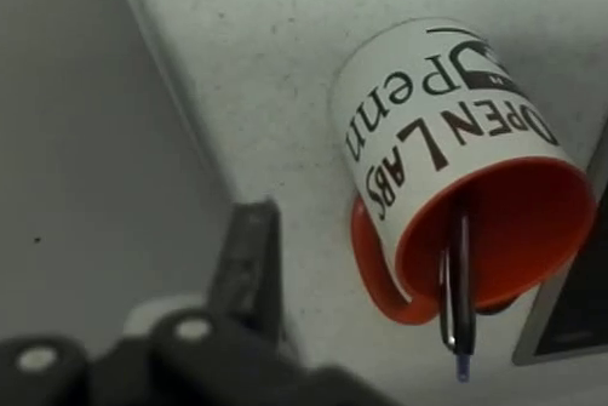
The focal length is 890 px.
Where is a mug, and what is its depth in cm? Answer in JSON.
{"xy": [452, 150], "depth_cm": 32.8}
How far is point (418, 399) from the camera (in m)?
0.599
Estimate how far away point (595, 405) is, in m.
0.640
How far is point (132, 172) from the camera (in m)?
0.380
